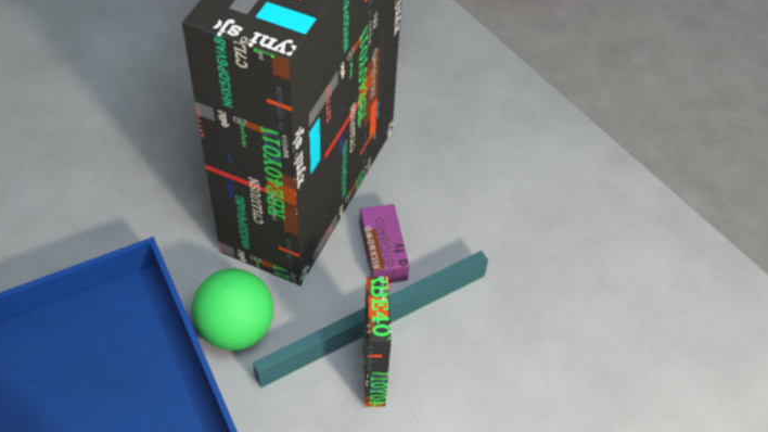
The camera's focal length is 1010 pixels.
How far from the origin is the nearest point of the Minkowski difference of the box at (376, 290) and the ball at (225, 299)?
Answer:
2.3 inches.
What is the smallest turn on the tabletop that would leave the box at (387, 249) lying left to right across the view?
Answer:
79 deg.
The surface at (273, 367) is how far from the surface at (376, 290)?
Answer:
3.7 inches.
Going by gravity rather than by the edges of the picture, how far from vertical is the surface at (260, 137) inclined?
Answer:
0 deg.
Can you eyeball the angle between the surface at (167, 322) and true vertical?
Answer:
90 deg.
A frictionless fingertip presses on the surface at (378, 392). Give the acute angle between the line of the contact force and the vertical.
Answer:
90 deg.
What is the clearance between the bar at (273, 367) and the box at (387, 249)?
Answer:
0.5 inches.
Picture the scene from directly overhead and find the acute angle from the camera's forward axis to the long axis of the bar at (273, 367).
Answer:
56 deg.
